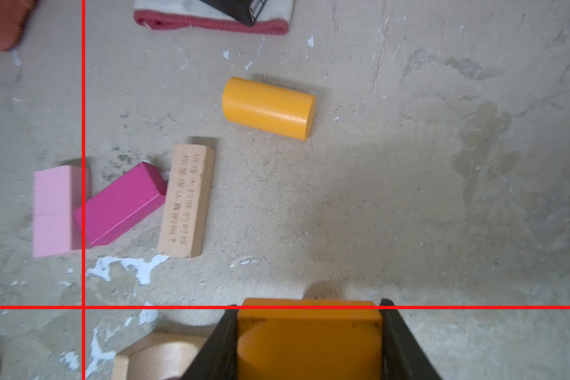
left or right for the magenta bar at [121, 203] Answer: left
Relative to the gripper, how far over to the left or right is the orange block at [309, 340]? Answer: 0.4 cm right
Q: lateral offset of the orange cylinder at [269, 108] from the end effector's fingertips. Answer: 2.0 cm left
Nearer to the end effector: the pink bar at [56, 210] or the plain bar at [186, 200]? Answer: the plain bar
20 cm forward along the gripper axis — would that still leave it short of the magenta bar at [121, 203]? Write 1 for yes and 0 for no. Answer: 0
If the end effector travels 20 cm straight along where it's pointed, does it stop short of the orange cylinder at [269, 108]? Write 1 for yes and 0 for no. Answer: 0
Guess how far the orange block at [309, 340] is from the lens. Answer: 8.2 cm
